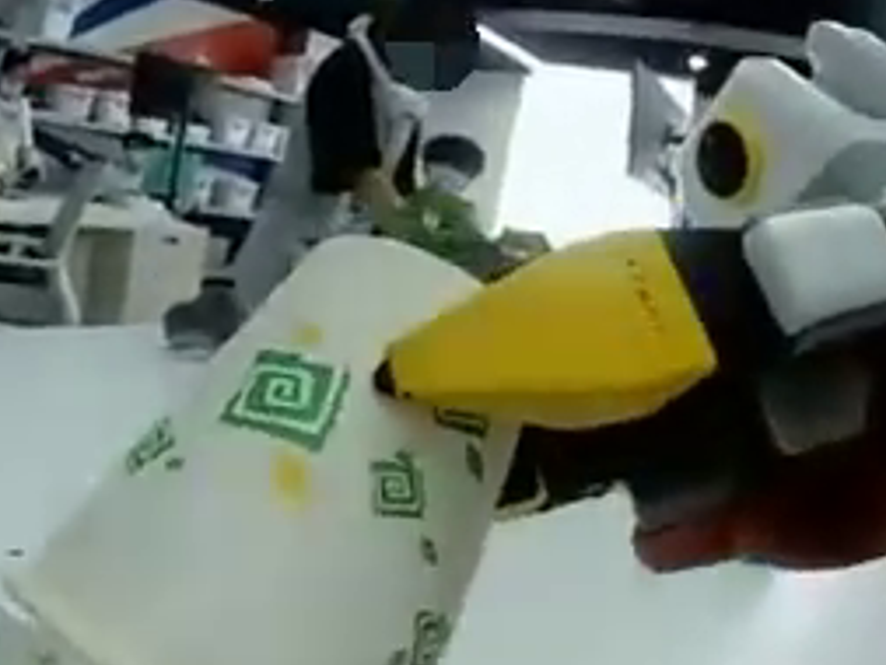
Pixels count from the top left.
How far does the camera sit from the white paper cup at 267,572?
0.094 metres

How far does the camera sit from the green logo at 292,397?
0.108 metres

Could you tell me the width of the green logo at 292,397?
0.015 metres

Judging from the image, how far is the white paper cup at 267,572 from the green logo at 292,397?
0.027 metres

